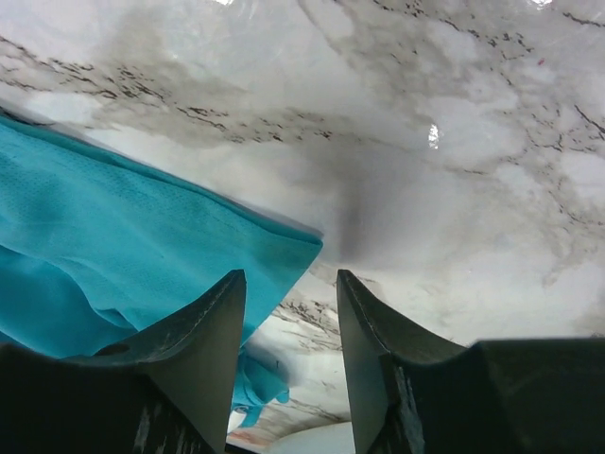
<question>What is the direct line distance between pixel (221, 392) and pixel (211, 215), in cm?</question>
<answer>6.6 centimeters.</answer>
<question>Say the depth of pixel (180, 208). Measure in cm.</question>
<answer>14.3 centimeters.</answer>
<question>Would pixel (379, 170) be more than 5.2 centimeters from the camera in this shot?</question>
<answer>Yes.</answer>
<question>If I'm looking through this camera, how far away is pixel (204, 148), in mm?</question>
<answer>124 millimeters.</answer>
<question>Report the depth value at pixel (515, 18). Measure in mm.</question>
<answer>82 millimeters.</answer>
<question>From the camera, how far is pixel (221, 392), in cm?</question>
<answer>10.7 centimeters.</answer>
